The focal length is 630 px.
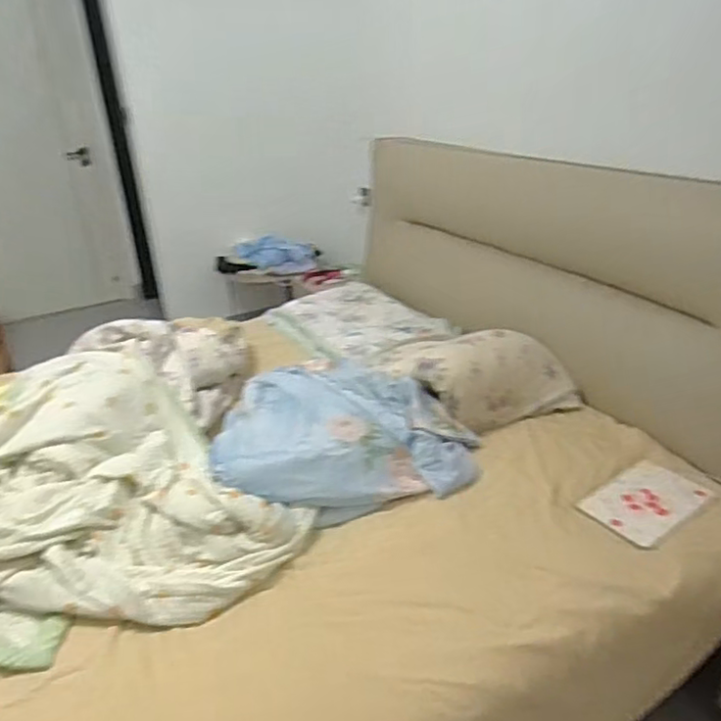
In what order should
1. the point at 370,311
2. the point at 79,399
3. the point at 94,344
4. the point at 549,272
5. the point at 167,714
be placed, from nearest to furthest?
the point at 167,714 → the point at 79,399 → the point at 94,344 → the point at 549,272 → the point at 370,311

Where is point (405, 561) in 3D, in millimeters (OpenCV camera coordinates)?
(92, 413, 1294)

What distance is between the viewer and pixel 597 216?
1.813 m

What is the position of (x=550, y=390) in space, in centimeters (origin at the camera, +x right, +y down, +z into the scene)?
(50.8, 8.0, 168.9)

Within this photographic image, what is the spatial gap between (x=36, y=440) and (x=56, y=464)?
0.397ft

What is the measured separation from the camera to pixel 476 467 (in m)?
1.521

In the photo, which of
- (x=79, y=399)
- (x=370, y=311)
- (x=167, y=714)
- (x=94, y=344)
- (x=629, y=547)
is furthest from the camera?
(x=370, y=311)

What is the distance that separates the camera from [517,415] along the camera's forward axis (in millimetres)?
1664

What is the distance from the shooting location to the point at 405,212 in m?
2.570

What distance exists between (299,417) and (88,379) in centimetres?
52.5

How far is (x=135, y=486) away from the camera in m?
1.339

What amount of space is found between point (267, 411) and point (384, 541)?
0.495 meters

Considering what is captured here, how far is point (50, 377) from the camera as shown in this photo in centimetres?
156.2

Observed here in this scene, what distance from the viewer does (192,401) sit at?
1686 millimetres

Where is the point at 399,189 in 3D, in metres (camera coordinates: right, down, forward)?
(0.158, -0.697, 2.568)

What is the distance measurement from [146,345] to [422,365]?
76.8 cm

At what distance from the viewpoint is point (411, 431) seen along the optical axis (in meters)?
1.555

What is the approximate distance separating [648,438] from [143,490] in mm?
1212

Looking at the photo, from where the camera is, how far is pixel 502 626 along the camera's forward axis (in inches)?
45.86

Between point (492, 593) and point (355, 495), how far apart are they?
36.8cm

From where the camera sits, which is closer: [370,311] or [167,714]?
[167,714]

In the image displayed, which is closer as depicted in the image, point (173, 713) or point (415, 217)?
point (173, 713)

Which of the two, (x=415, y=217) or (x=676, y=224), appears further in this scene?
(x=415, y=217)
